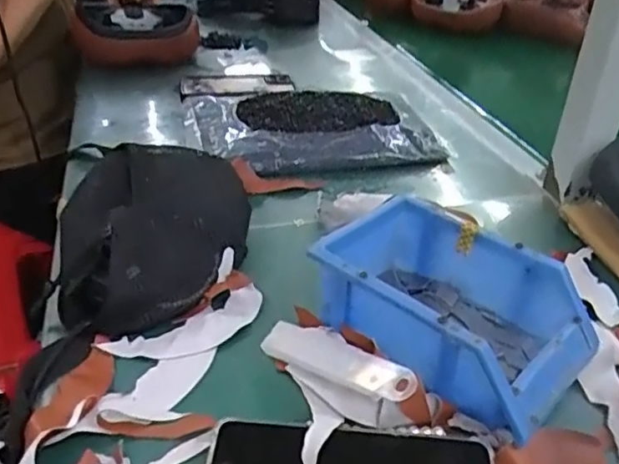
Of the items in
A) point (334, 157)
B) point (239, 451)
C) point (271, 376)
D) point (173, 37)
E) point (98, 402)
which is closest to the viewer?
point (239, 451)

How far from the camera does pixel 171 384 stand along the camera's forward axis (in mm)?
419

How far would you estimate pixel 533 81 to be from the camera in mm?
1573

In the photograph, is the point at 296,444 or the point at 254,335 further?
the point at 254,335

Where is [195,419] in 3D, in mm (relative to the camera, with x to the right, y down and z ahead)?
(-72, 119, 392)

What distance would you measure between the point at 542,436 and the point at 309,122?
48.7cm

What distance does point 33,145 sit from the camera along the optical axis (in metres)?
1.08

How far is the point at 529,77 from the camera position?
5.134ft

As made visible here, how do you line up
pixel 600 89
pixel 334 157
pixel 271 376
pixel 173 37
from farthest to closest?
pixel 173 37, pixel 334 157, pixel 600 89, pixel 271 376

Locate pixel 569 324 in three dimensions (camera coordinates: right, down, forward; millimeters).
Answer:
(182, 65, 431)

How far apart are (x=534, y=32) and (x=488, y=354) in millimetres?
1252

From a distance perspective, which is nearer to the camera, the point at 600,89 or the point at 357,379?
the point at 357,379

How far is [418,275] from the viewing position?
1.727ft

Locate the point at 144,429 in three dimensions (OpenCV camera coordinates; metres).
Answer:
(-0.103, 0.124, 0.390)

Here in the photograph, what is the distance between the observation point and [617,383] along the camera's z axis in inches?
17.52

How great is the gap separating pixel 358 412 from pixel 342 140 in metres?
0.40

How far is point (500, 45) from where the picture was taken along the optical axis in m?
1.47

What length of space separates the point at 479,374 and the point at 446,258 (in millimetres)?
135

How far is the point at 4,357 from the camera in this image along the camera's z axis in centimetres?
128.6

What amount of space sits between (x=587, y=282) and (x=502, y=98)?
4.089ft

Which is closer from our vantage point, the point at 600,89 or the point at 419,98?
the point at 600,89

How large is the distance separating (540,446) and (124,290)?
303mm

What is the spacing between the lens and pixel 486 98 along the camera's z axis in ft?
5.58
